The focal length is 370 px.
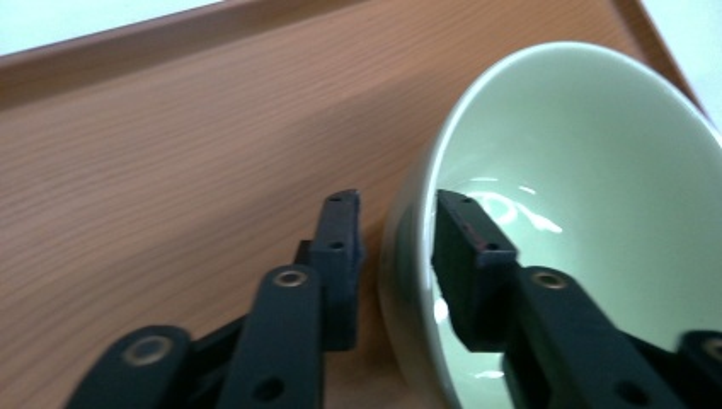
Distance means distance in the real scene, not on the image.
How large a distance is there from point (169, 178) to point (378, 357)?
3.55 inches

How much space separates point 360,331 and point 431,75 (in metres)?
0.110

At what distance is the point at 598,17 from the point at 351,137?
18.5 cm

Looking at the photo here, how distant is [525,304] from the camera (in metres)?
0.064

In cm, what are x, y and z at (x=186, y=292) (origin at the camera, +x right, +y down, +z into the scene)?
(-5.2, 2.6, 10.9)

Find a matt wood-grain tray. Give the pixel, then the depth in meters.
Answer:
(171, 171), 0.114 meters

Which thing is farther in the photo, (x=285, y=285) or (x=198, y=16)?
(x=198, y=16)

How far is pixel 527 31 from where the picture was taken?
0.191 meters

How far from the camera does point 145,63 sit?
116 mm

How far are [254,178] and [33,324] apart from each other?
0.227ft

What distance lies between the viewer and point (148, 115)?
0.376ft

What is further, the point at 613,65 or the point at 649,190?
the point at 649,190

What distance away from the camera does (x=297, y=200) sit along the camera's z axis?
0.418ft

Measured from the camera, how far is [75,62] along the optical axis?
105mm

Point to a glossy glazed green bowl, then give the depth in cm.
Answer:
(596, 171), 12.9 cm

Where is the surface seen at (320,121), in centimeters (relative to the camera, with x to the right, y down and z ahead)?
(-1.5, -3.1, 13.7)

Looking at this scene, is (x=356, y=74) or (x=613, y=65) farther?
(x=356, y=74)

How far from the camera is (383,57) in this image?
0.504ft

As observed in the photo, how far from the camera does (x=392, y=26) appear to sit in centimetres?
15.9
